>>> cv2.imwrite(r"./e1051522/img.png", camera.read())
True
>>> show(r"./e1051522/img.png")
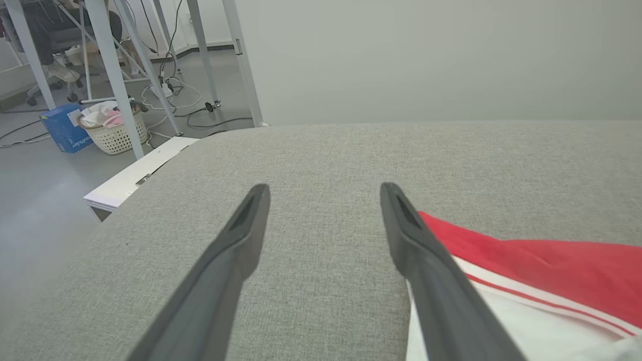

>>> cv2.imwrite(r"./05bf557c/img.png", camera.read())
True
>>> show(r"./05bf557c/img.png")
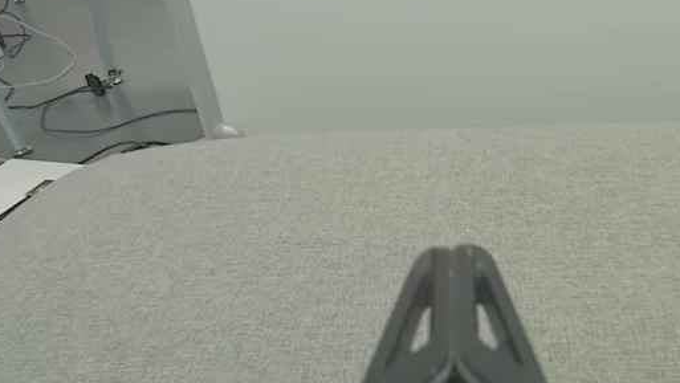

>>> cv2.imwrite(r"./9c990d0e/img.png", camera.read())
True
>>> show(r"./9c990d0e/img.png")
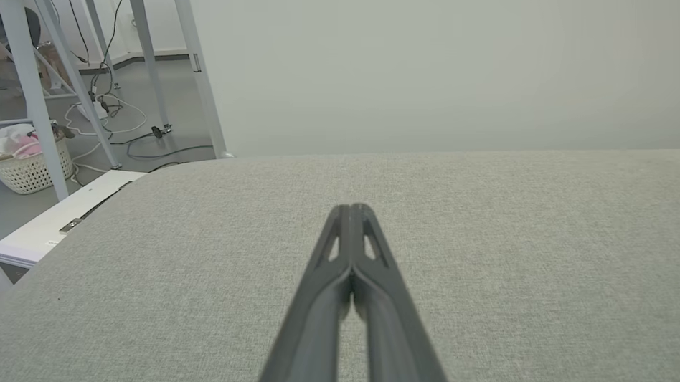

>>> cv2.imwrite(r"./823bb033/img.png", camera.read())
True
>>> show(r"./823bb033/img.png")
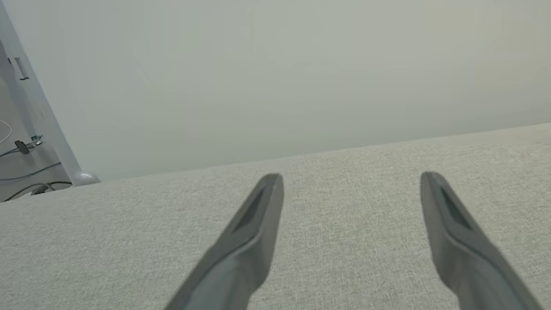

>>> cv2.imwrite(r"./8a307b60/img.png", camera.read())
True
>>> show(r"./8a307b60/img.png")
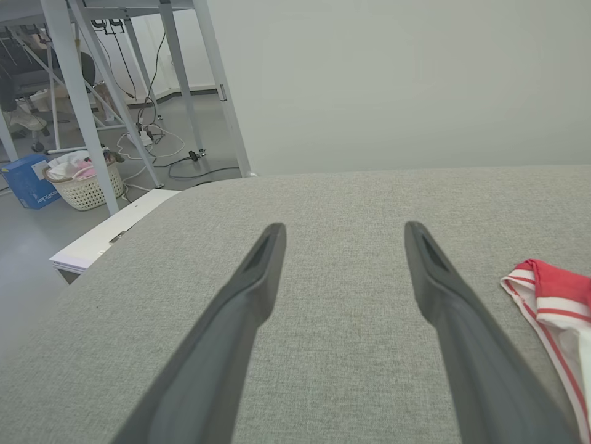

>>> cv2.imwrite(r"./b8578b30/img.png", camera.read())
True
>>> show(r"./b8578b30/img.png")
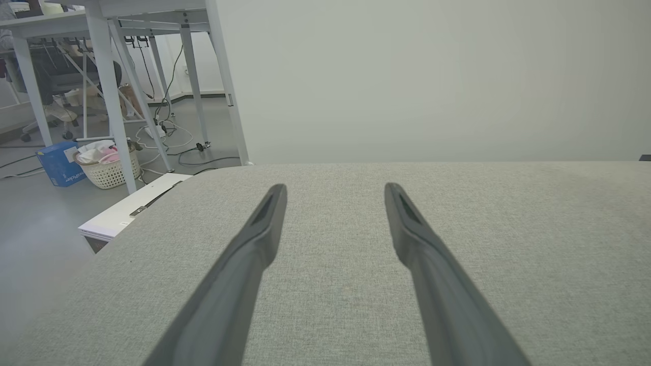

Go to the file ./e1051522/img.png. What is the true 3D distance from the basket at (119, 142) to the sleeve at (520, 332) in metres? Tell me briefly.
Roughly 1.515 m.
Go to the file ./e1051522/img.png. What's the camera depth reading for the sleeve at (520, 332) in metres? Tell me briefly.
Estimated at 0.168 m.
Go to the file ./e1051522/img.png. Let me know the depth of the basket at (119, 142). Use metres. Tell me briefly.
It's roughly 1.237 m from the lens.
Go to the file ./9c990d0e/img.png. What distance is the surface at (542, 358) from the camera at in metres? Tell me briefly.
Around 0.218 m.
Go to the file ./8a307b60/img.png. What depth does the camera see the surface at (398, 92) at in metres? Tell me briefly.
The camera is 0.568 m from the surface at (398, 92).
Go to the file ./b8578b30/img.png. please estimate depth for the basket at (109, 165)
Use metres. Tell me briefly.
Estimated at 1.159 m.
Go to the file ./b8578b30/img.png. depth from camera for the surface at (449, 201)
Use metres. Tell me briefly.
Close to 0.353 m.
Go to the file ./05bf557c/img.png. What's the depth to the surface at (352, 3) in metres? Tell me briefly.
About 0.679 m.
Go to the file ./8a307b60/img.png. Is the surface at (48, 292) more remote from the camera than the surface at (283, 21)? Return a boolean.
True
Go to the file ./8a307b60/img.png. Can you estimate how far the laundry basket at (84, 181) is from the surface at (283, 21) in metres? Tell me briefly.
Best guess: 1.104 m.
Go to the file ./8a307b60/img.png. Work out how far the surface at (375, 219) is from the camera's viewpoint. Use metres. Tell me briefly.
The camera is 0.325 m from the surface at (375, 219).
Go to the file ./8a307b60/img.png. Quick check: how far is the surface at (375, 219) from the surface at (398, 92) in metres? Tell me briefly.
They're about 0.371 m apart.
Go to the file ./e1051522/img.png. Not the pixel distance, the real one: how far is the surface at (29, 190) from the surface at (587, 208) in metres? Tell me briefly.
I'd say 1.800 m.
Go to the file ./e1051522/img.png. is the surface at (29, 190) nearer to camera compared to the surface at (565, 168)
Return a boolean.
False
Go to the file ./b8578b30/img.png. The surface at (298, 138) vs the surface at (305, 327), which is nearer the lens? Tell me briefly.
The surface at (305, 327), it seems.
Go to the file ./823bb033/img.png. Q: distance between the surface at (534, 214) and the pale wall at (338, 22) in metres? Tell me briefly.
0.400 m or so.
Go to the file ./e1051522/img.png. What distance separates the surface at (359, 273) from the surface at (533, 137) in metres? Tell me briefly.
Around 0.297 m.
